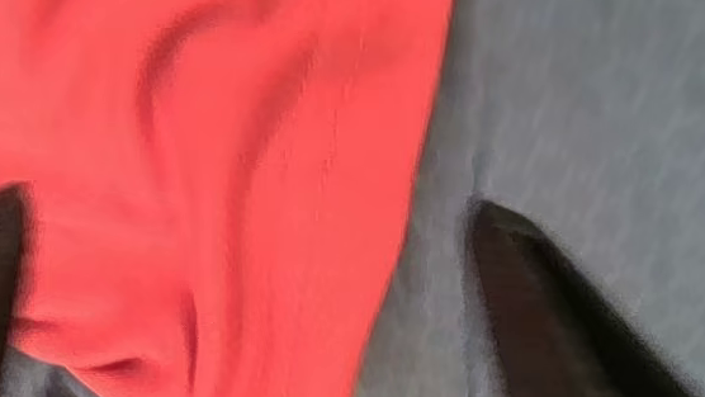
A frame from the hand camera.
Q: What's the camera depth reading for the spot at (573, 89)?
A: About 161 mm.
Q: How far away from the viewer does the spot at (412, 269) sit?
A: About 172 mm.
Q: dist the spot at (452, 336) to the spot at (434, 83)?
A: About 56 mm.
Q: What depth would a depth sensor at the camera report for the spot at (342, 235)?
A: About 163 mm.
